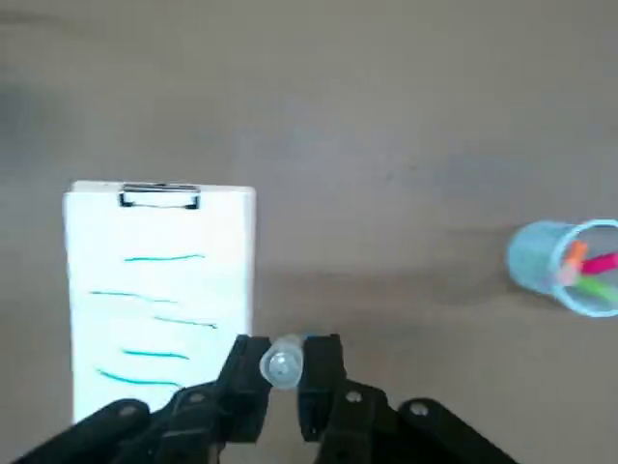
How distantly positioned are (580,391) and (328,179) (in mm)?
392

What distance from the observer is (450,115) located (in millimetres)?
424

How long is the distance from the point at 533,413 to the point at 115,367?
51.2cm

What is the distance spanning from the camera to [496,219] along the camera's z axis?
1.411 feet

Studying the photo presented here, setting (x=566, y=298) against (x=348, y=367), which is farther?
(x=348, y=367)

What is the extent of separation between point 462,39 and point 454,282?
278 millimetres

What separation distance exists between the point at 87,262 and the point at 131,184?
0.363ft

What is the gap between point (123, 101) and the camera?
1.434ft

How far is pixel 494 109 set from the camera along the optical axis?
422 millimetres

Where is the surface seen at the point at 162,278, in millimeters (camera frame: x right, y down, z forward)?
(-179, 51, 447)

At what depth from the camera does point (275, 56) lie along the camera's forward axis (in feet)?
1.402

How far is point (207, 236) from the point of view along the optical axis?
440 millimetres

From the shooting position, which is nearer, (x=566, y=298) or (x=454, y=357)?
(x=566, y=298)

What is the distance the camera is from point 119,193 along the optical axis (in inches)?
17.37

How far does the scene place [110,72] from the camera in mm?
435

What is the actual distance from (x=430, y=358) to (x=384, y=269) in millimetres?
120

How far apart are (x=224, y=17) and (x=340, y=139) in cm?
19.3

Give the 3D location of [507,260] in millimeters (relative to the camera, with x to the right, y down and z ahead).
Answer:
(227, 28, 432)

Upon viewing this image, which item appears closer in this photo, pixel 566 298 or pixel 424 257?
pixel 566 298

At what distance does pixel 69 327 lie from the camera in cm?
45.8

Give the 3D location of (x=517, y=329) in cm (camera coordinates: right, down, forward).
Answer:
(24.2, 11.0, 43.8)
